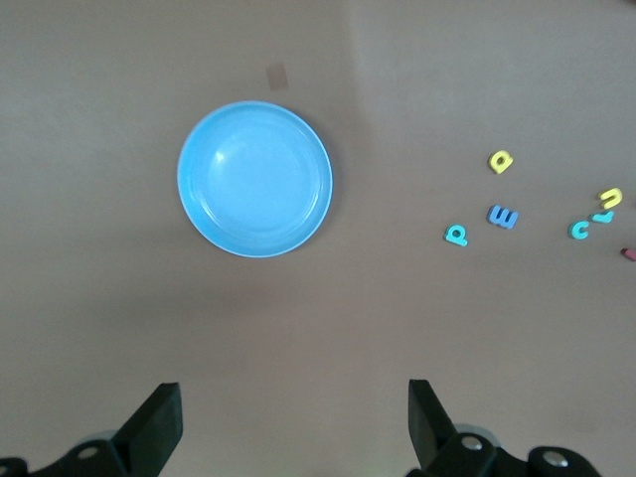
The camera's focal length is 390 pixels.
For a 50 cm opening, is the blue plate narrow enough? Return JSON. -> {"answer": true}
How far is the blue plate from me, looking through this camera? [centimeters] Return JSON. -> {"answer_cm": 51.0}
